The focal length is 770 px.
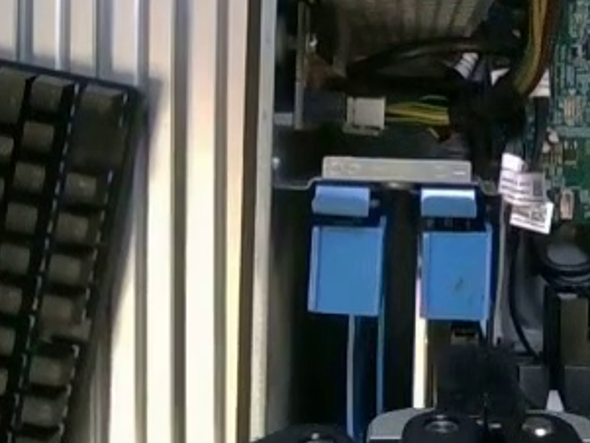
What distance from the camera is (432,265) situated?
232 mm

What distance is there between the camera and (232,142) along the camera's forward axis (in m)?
0.400

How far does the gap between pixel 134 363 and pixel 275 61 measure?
0.246 m

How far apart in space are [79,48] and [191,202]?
9.8 cm

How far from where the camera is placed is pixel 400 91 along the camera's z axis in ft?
0.967

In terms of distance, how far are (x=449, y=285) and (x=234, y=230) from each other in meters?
0.190

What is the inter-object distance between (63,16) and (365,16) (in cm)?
20.0

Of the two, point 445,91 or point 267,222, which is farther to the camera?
point 445,91

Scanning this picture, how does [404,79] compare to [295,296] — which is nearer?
[295,296]

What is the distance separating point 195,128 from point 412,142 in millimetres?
142

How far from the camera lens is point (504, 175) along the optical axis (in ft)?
0.985

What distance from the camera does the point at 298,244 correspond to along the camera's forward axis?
0.846ft

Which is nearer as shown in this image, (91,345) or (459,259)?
(459,259)

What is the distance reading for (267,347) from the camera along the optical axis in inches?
9.00

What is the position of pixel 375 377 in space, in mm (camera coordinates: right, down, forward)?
(29, 54, 276)

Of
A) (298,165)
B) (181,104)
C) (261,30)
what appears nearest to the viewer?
(261,30)

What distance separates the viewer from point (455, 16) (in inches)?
10.20

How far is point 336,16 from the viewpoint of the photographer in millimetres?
262

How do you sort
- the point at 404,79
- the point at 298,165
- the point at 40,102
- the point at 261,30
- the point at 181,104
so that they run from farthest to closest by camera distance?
the point at 181,104, the point at 40,102, the point at 404,79, the point at 298,165, the point at 261,30

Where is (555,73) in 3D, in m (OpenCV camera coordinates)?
(0.123, -0.070, 0.349)

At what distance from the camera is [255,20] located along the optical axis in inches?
8.55

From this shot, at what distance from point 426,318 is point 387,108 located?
8.7 centimetres

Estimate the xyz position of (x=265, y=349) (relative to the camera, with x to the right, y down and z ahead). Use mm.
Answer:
(-8, 36, 227)
